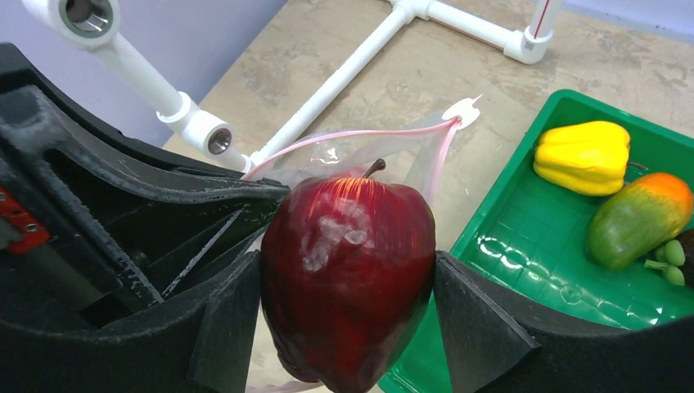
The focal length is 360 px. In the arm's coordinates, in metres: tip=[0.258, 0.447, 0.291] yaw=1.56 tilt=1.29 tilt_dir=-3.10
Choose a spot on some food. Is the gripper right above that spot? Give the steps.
Food: at (348, 255)
Going straight down, the gripper lands at: (348, 264)
Gap right in the picture ~ 0.006 m
Gap up in the picture ~ -0.006 m, ignoring height (the point only appears above the landing spot because of the viewpoint)
Picture right, in the arm's axes = (cos(yaw), sin(yaw)) = (cos(1.56), sin(1.56)) = (0.011, 1.000)
Picture up, in the arm's axes = (-sin(yaw), cos(yaw)) = (-1.000, 0.011)
Move = gap right * picture right + gap up * picture up = 0.006 * (0.011, 1.000) + (-0.006) * (-1.000, 0.011) = (0.006, 0.006) m
Goal = tip + move = (0.258, 0.447) + (0.006, 0.006) = (0.264, 0.453) m
Distance to move = sqrt(0.006**2 + 0.006**2) = 0.008 m
Lined up (within 0.02 m)? 0.008 < 0.02, so yes
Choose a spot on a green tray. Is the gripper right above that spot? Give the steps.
Green tray: at (519, 245)
Going straight down, the gripper lands at: (348, 264)
Gap right in the picture ~ 0.144 m
Gap up in the picture ~ 0.091 m
Picture right, in the arm's axes = (cos(yaw), sin(yaw)) = (cos(1.56), sin(1.56)) = (0.011, 1.000)
Picture up, in the arm's axes = (-sin(yaw), cos(yaw)) = (-1.000, 0.011)
Move = gap right * picture right + gap up * picture up = 0.144 * (0.011, 1.000) + 0.091 * (-1.000, 0.011) = (-0.089, 0.145) m
Goal = tip + move = (0.258, 0.447) + (-0.089, 0.145) = (0.169, 0.592) m
Distance to move = sqrt((-0.089)**2 + 0.145**2) = 0.170 m
Lined up (within 0.02 m)? 0.170 >= 0.02, so no
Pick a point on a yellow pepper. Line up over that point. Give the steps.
Yellow pepper: at (582, 153)
Going straight down, the gripper lands at: (348, 264)
Gap right in the picture ~ 0.206 m
Gap up in the picture ~ 0.161 m
Picture right, in the arm's axes = (cos(yaw), sin(yaw)) = (cos(1.56), sin(1.56)) = (0.011, 1.000)
Picture up, in the arm's axes = (-sin(yaw), cos(yaw)) = (-1.000, 0.011)
Move = gap right * picture right + gap up * picture up = 0.206 * (0.011, 1.000) + 0.161 * (-1.000, 0.011) = (-0.159, 0.208) m
Goal = tip + move = (0.258, 0.447) + (-0.159, 0.208) = (0.099, 0.655) m
Distance to move = sqrt((-0.159)**2 + 0.208**2) = 0.262 m
Lined up before moving (within 0.02 m)? 0.262 >= 0.02, so no
